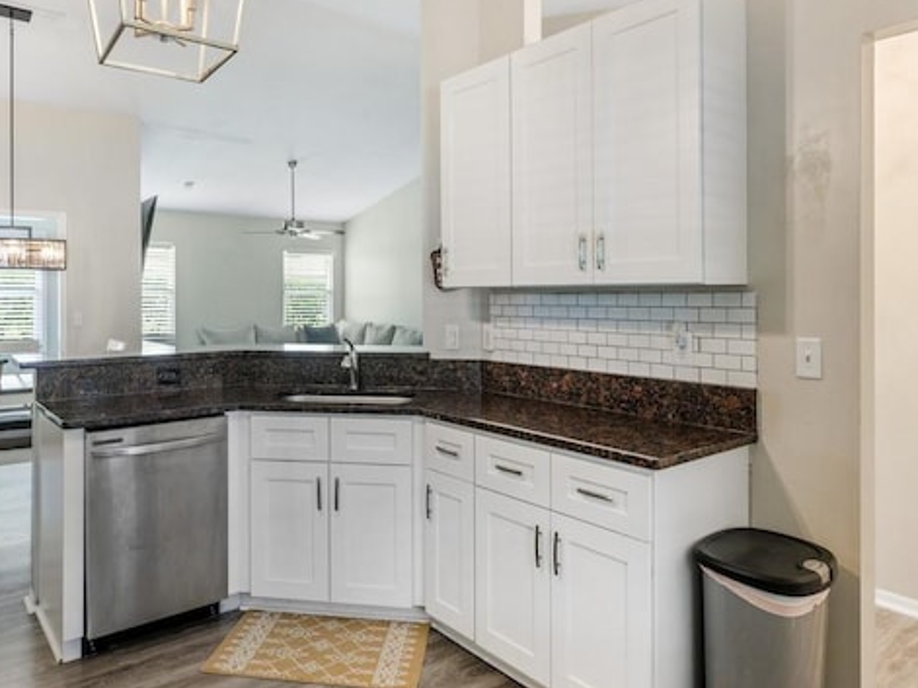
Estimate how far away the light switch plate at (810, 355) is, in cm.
205.5
